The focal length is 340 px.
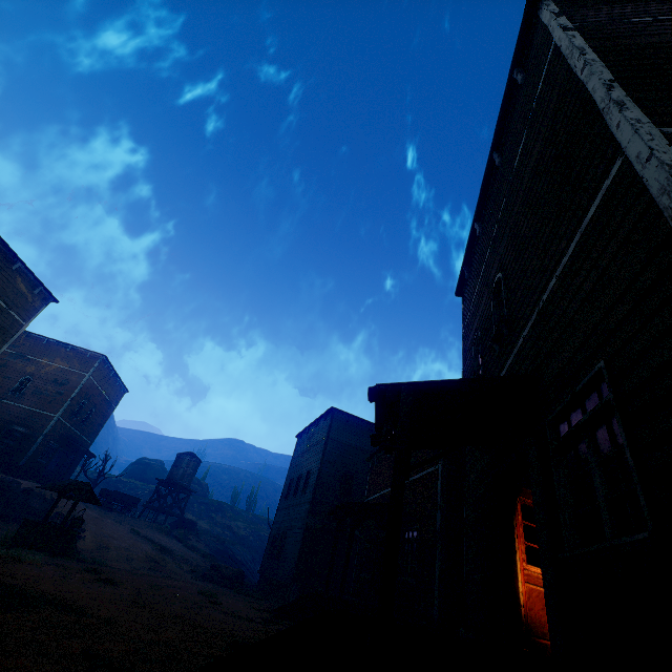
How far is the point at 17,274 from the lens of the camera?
17.7 meters

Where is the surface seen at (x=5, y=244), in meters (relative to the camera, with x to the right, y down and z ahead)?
(-16.37, -4.55, 16.66)

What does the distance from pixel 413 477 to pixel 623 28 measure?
12466 millimetres

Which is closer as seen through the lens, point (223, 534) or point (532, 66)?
point (532, 66)

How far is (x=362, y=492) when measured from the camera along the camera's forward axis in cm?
2172

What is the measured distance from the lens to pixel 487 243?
9219 mm

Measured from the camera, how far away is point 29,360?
29.3 meters

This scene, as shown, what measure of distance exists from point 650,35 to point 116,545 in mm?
26374

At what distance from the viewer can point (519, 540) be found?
5.24m

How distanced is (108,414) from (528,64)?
138 feet

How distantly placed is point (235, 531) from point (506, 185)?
46689 millimetres

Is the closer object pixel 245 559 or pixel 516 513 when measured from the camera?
pixel 516 513

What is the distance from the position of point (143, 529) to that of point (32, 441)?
435 inches

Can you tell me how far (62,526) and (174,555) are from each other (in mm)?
12601

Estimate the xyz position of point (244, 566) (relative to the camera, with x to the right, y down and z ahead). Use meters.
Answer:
(-9.08, 22.79, 33.22)

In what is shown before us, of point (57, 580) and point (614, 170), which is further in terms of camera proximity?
point (57, 580)

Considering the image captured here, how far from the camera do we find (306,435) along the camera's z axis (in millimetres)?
27766

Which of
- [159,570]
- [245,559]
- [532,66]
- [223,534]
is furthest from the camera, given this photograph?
[223,534]

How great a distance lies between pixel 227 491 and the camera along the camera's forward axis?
7494cm

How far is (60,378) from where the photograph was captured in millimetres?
29156

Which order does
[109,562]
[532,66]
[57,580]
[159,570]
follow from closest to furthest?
1. [532,66]
2. [57,580]
3. [109,562]
4. [159,570]

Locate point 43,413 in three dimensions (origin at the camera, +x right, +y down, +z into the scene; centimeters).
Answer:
(-2387, 630, 2742)

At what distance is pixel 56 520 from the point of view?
18641 millimetres
